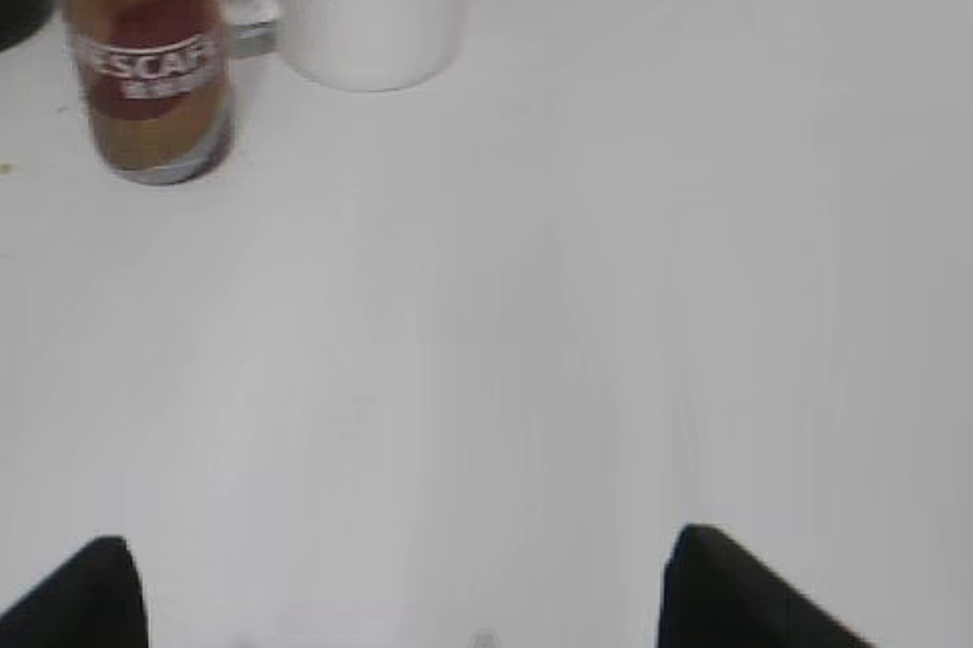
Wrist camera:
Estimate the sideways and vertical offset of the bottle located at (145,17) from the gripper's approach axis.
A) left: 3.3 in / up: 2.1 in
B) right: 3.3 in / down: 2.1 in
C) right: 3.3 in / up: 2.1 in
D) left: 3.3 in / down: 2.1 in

A

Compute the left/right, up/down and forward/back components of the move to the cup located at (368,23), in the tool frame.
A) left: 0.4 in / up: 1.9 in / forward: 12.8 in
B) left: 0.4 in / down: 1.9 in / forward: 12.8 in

A

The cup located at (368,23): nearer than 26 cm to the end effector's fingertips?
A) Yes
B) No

B

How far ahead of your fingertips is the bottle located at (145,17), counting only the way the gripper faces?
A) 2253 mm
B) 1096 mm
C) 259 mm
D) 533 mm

C

